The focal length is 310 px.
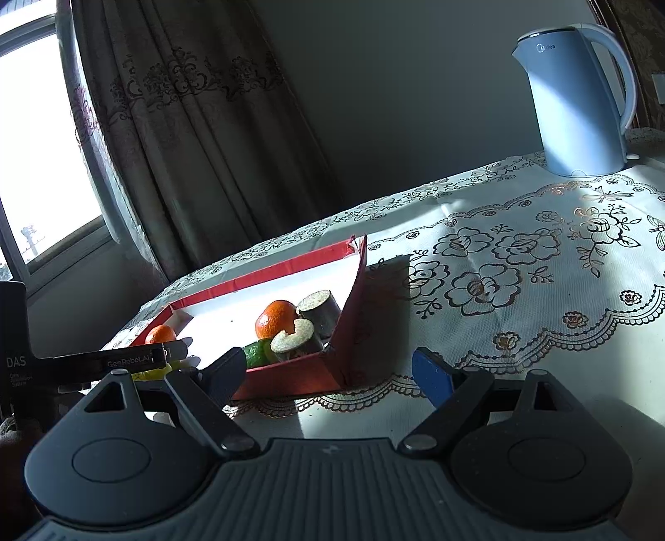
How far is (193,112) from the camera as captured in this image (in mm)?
848

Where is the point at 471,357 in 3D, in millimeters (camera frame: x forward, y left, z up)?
(175, -88, -50)

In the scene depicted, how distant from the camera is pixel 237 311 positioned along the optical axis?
384mm

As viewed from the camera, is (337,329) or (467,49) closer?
(337,329)

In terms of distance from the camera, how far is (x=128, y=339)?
0.498 m

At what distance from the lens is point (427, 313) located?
23.4cm

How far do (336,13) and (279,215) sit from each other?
3.067 feet

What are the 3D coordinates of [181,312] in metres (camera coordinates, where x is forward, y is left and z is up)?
(0.446, 0.230, -0.055)

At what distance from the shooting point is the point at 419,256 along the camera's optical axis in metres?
0.328

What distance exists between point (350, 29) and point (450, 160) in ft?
2.311

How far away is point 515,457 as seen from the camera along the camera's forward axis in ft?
0.149

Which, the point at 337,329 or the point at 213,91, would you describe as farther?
the point at 213,91

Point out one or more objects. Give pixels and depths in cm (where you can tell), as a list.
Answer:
- blue kettle (577, 99)
- flowered cloth (498, 271): 23.8 cm

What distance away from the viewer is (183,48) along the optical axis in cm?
79.1

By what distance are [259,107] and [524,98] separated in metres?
1.052

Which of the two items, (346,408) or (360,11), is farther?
(360,11)

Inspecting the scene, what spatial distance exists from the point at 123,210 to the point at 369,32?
44.66 inches

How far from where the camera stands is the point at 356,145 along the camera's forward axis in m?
1.240
